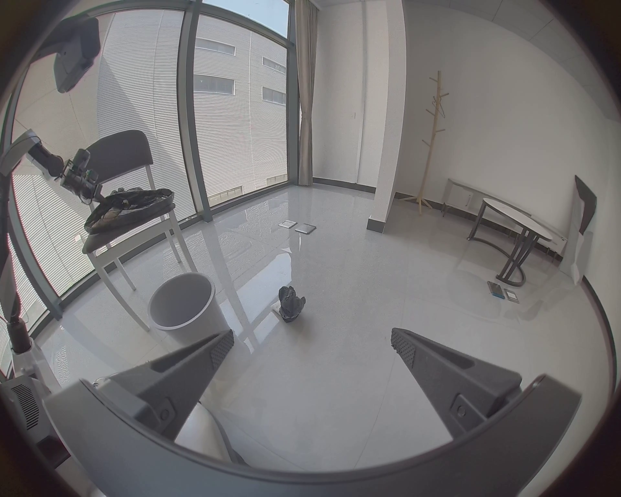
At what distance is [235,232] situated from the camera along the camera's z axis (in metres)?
1.22

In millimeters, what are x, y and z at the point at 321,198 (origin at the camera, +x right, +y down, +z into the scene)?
(142, -597, 1924)

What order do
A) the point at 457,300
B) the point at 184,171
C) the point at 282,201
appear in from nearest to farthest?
1. the point at 457,300
2. the point at 184,171
3. the point at 282,201

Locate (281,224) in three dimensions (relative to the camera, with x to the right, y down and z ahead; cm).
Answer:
(-22.4, -20.5, 134.2)

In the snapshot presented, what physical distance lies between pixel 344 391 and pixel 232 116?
87.09 inches

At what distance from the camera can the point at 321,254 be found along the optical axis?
39.99 inches

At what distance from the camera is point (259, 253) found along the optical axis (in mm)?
1010

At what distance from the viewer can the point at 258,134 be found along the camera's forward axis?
1.72 metres

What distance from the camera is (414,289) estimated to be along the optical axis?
2.517ft

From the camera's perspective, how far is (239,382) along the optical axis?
42.5 centimetres

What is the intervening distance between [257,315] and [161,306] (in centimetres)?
36.1

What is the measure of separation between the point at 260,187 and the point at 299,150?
80.1 cm

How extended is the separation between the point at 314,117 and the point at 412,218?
1983mm

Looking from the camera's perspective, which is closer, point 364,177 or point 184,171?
point 184,171

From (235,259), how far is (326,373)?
76.9cm

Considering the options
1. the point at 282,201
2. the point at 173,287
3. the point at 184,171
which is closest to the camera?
the point at 173,287

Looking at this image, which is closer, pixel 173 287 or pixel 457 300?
pixel 173 287

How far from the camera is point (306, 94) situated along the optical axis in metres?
1.73

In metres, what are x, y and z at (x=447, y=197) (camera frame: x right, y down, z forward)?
(1.621, -0.603, 1.573)

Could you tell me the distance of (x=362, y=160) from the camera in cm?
213.6

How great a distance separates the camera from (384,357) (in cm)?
50.1

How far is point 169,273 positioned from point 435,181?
2786 mm

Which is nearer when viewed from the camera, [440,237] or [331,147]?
[440,237]
